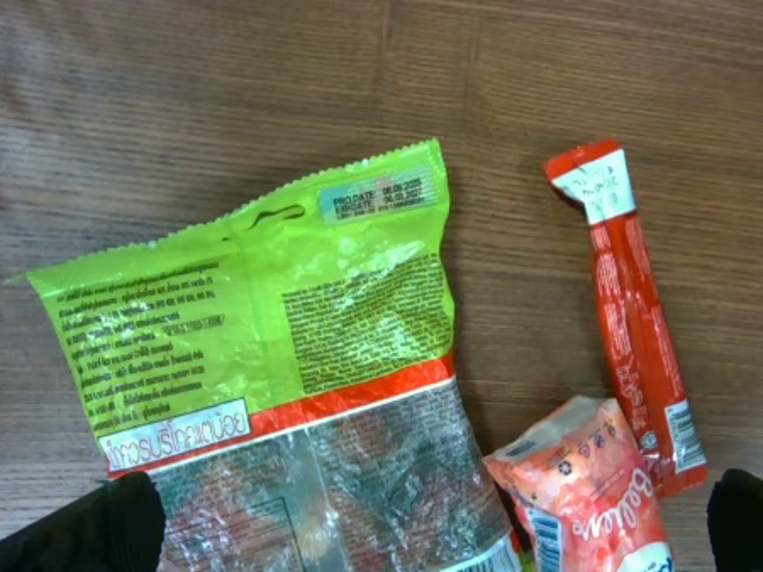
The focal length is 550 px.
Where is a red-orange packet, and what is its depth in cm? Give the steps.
Position in the image: (585, 170)
Edge pixels: (579, 146), (687, 486)
Span in pixels = sqrt((687 - 579)**2 + (486 - 146)**2) = 357 px
Physical span ~ 15.2 cm
Distance from the camera = focal length * physical span / span in pixels = 550 * 15.2 / 357 = 23.4 cm
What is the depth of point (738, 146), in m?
0.245
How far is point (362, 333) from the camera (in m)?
0.192
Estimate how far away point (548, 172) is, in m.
0.222
